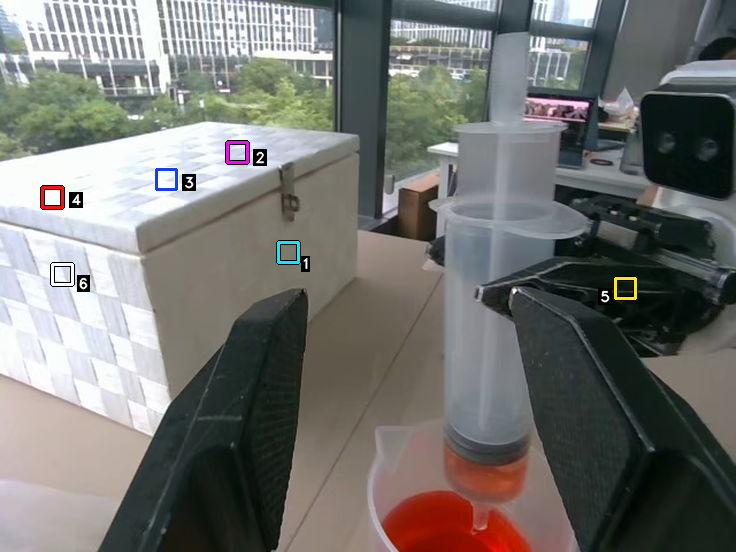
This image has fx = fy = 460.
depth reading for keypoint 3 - 347 mm.
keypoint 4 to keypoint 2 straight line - 168 mm.
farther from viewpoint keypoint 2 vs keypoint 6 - Keypoint 2.
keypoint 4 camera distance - 296 mm.
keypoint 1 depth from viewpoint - 421 mm.
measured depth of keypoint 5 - 140 mm.
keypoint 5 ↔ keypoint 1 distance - 322 mm.
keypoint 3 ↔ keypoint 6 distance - 102 mm.
